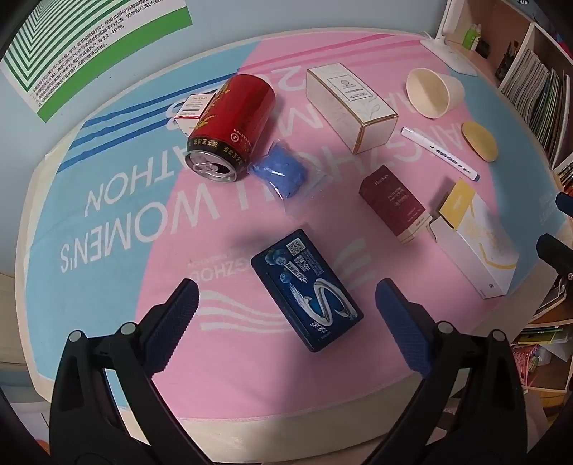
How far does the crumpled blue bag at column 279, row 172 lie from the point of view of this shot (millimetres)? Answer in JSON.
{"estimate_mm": 193}
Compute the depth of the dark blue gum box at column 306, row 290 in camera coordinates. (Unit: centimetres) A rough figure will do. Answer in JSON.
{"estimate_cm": 16}
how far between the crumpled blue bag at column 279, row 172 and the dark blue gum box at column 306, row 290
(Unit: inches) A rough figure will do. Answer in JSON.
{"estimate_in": 4}
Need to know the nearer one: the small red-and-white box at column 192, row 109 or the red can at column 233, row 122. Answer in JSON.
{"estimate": "red can"}
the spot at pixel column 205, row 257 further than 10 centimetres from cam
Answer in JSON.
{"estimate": true}
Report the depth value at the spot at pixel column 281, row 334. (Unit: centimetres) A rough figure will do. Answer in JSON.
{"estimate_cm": 17}
